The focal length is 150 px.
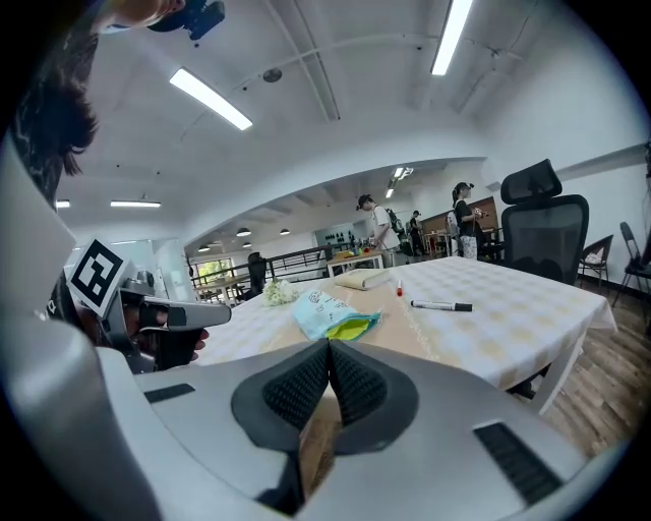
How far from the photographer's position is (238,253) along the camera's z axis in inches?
207.16

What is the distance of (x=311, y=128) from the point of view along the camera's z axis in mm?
2568

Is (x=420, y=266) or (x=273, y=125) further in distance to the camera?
(x=273, y=125)

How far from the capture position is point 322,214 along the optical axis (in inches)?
214.66

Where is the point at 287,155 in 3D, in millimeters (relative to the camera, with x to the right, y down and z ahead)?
(-898, -2326, 2802)

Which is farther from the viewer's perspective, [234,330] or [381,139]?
[381,139]

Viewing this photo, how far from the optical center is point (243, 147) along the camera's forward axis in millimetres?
2794

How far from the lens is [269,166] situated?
9.567 ft

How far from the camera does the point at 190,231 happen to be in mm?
3689

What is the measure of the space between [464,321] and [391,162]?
10.442ft

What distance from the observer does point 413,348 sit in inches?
8.82

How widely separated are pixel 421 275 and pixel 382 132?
10.623ft

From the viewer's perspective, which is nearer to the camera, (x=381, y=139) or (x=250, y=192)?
(x=381, y=139)

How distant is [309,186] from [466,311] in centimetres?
322.1

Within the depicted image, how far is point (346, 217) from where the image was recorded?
213.63 inches

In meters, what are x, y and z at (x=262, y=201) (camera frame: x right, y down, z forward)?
(-1.495, -1.400, 3.144)

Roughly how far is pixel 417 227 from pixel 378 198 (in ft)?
5.892

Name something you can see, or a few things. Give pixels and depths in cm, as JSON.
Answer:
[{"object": "red-capped pen", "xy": [399, 290], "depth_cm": 47.6}, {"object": "black pen", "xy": [442, 306], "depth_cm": 30.6}]
